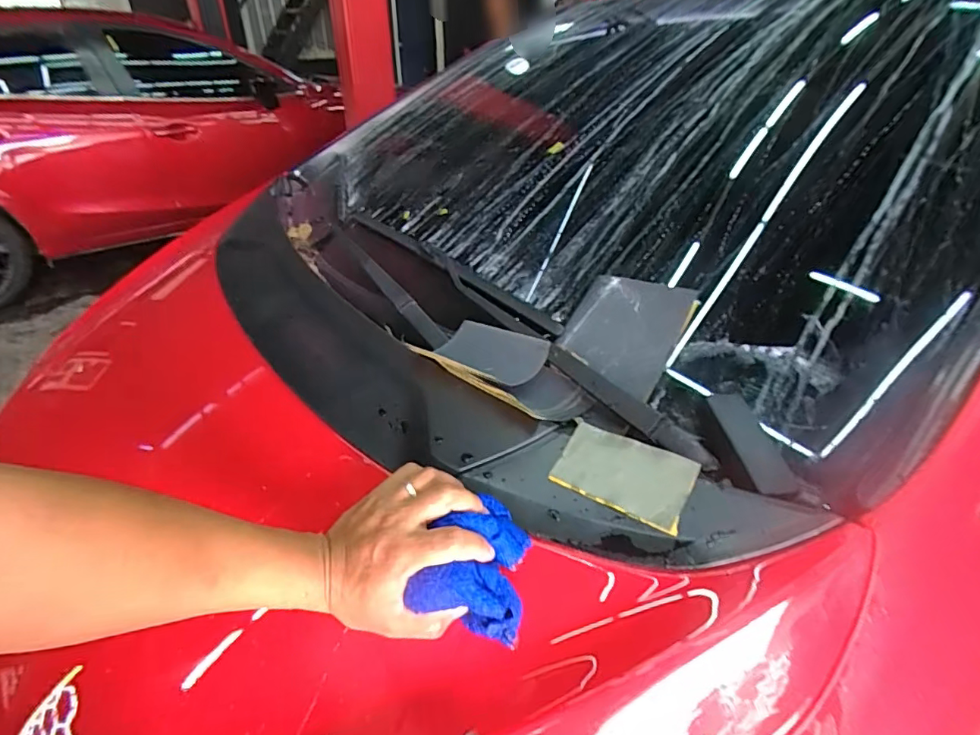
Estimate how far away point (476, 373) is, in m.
0.591
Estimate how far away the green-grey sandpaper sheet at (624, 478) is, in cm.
47.2
